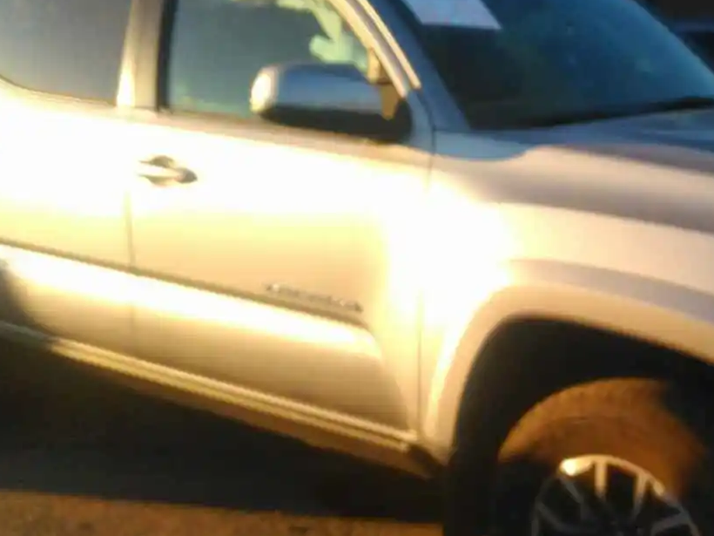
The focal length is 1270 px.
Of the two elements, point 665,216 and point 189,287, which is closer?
point 665,216

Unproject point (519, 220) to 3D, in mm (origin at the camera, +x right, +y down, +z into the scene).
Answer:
(390, -113, 3020)

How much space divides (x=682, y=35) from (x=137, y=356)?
2.22m

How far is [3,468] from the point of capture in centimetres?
487

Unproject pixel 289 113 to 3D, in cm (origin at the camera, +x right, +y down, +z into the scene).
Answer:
(-17, -40, 334)

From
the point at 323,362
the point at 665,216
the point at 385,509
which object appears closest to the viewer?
the point at 665,216

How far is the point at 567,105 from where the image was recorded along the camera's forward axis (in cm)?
361

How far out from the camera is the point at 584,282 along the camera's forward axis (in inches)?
113

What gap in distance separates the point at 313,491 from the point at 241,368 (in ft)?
3.24

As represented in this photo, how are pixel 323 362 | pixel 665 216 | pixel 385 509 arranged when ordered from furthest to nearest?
pixel 385 509, pixel 323 362, pixel 665 216

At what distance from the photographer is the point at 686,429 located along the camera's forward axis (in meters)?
2.76

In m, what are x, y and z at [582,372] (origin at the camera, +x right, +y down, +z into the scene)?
(0.57, 0.26, 3.15)

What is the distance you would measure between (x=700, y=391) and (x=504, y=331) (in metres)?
0.51

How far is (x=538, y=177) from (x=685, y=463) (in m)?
0.78

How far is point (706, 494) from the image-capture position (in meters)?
2.73

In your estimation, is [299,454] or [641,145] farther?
[299,454]

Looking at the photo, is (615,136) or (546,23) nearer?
(615,136)

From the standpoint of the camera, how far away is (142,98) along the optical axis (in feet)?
13.2

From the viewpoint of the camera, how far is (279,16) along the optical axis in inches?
150

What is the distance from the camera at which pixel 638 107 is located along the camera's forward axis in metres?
3.75

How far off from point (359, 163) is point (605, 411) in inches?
38.1

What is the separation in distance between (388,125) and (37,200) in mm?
1504

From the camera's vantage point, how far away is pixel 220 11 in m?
3.93
